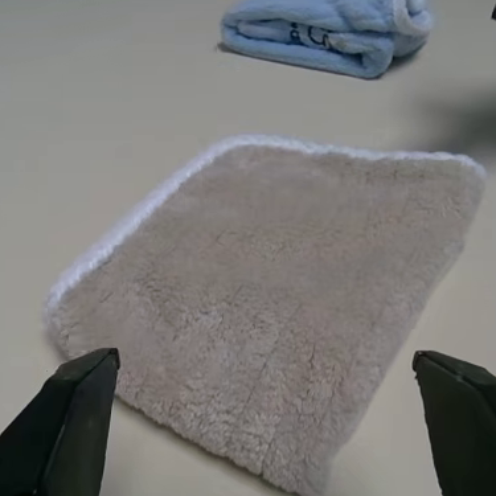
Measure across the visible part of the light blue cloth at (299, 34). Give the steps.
Real span: about 16.5 cm
Edge pixels: (222, 34), (427, 34)
Apparent span = 427 - 222 = 205 px
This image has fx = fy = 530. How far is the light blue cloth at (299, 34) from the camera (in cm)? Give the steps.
Depth = focal length * real span / apparent span = 530 * 16.5 / 205 = 42.7 cm
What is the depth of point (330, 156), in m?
0.308
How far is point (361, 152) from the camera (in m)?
0.311
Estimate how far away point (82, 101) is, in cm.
39.6
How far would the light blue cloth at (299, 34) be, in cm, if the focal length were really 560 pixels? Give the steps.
Depth = focal length * real span / apparent span = 560 * 16.5 / 205 = 45.1 cm
